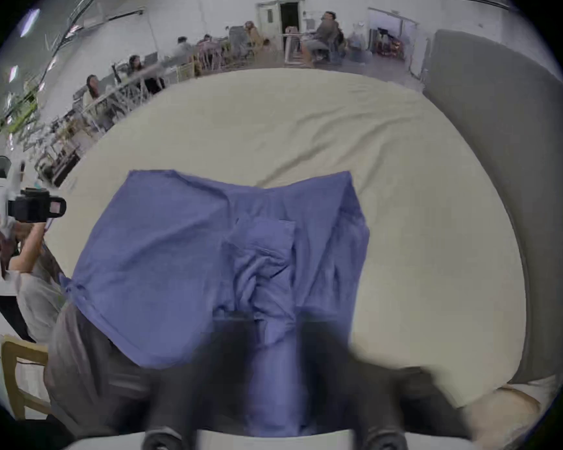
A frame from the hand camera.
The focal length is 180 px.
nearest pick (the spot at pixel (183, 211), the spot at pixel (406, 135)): the spot at pixel (183, 211)
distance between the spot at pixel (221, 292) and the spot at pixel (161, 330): 15 centimetres
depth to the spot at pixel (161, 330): 19 centimetres
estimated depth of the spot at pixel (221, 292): 16 centimetres
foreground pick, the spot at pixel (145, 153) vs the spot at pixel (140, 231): the spot at pixel (140, 231)
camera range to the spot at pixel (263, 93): 63 centimetres
